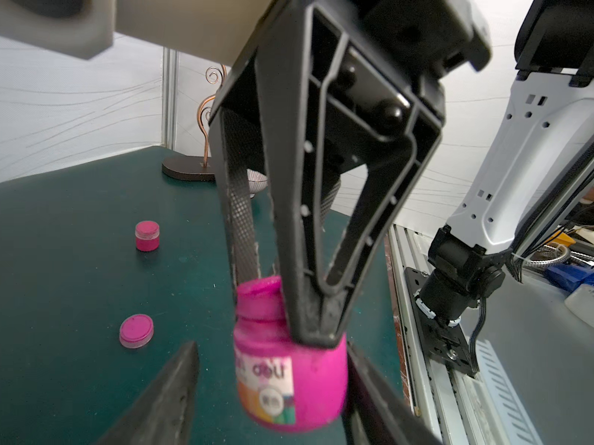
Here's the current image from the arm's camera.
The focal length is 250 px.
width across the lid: 3.5 centimeters.
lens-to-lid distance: 26.5 centimeters.
